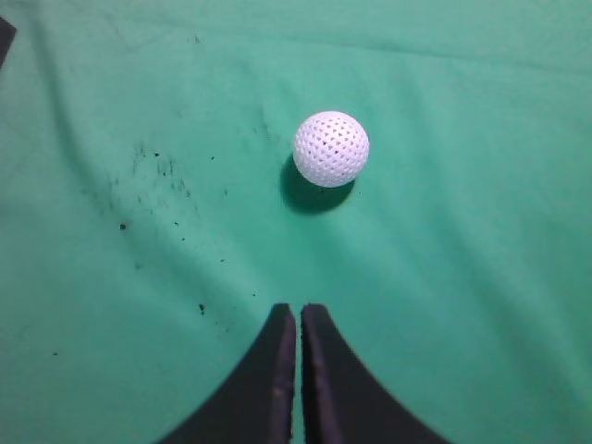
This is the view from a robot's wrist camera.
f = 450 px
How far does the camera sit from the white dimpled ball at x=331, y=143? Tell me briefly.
The white dimpled ball at x=331, y=143 lies at roughly 8.9 in from the camera.
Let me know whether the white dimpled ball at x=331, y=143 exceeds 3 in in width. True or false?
False.
